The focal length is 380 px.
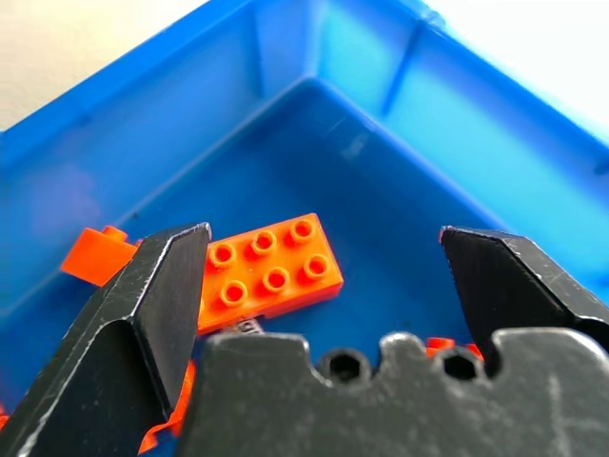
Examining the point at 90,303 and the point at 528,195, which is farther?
the point at 528,195

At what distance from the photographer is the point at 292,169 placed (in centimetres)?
17.4

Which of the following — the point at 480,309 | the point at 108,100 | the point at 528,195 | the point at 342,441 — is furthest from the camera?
the point at 528,195

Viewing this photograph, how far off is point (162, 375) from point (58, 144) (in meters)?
0.08

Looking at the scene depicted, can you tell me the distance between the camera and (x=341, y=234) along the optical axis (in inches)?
6.44

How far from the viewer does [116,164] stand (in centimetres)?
13.2

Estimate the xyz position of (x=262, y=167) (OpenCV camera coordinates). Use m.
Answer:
(-0.017, -0.028, 0.173)

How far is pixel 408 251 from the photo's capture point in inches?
6.36

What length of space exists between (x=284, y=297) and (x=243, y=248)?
0.074ft

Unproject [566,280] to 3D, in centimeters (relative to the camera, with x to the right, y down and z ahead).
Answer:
(4.6, 0.9, 6.5)

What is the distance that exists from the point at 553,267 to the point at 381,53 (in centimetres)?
11.8

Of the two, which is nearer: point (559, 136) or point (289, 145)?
point (559, 136)

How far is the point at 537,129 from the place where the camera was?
12.6 cm

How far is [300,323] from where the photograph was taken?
0.14 meters

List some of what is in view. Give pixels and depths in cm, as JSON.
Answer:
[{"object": "flat orange six-stud plastic brick", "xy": [270, 271], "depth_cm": 12.8}]

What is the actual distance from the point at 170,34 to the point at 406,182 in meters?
0.11

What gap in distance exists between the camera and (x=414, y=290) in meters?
0.15

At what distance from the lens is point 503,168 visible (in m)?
0.15
